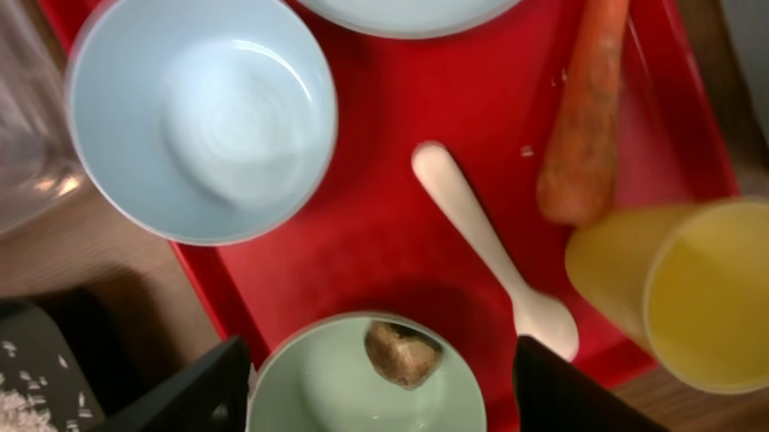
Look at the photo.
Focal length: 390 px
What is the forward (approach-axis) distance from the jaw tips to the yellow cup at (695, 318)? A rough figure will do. 7 cm from the fingertips.
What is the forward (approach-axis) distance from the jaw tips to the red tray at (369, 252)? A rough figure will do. 12 cm from the fingertips.
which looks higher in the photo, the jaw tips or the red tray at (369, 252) The red tray at (369, 252) is higher in the photo.
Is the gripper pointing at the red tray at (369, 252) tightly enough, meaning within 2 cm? no
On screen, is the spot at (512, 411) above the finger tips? No.
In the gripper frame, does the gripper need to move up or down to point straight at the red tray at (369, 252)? In the tool frame, the vertical direction toward the red tray at (369, 252) is down.
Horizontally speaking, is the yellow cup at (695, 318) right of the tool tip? yes
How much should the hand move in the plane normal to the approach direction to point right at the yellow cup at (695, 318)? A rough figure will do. Move the gripper 15 cm right and 5 cm down.
